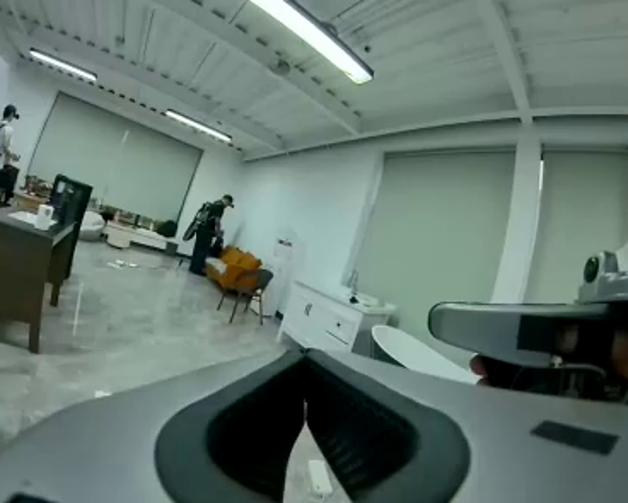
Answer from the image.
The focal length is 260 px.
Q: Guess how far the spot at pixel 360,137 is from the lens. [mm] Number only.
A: 3074
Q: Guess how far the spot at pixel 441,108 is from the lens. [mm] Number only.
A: 2240
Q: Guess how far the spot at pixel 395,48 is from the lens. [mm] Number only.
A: 1712
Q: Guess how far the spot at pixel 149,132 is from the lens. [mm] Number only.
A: 4270
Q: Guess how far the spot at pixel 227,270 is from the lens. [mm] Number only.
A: 3694
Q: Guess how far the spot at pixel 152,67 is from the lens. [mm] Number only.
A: 2654
